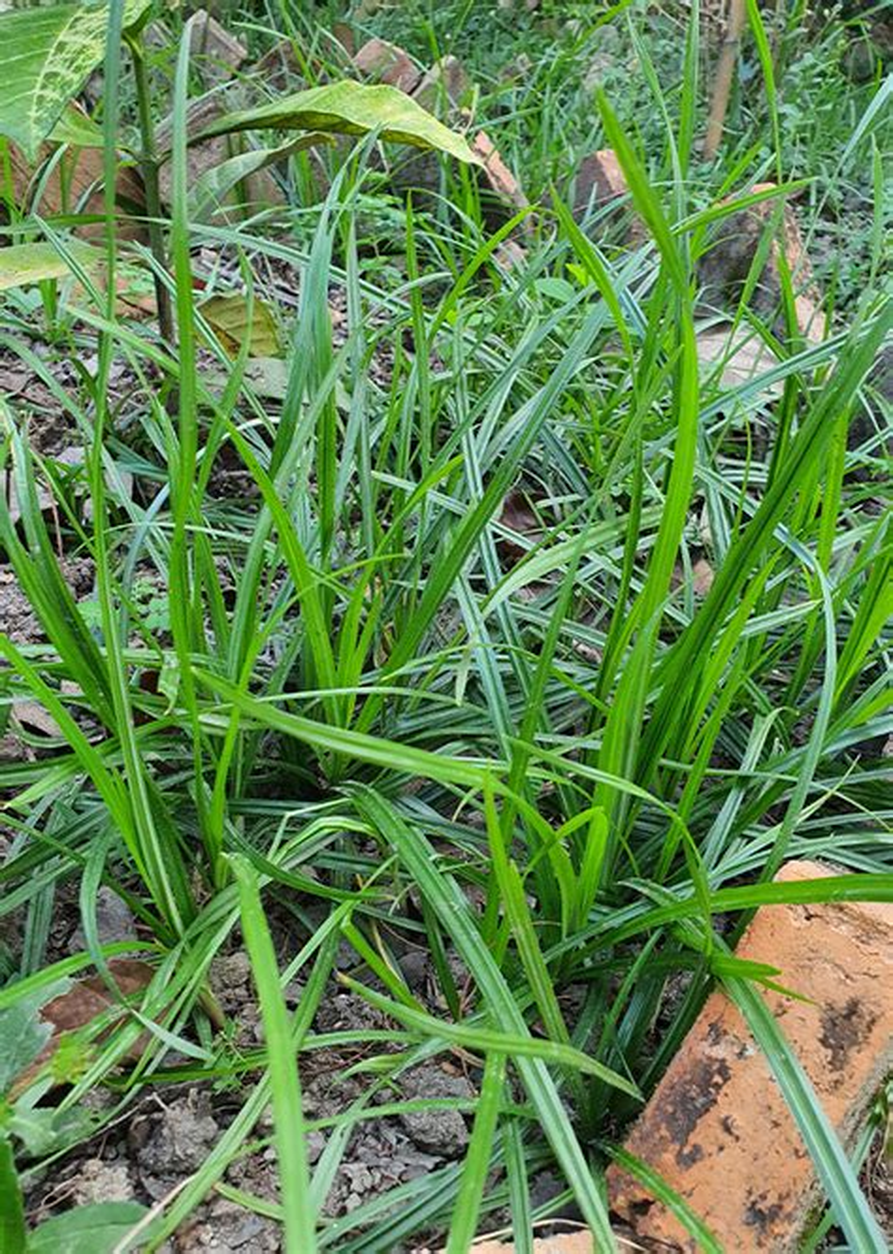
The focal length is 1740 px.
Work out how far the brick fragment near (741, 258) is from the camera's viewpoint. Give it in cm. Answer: Approximately 180.4 centimetres.
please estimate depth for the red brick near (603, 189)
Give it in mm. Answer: Maybe 1905 millimetres.
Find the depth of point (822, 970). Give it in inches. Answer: Somewhere near 38.5 inches.
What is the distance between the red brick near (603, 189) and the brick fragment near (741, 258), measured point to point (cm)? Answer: That's roughly 19.3 centimetres.
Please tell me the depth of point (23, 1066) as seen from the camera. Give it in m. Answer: 0.900 metres.
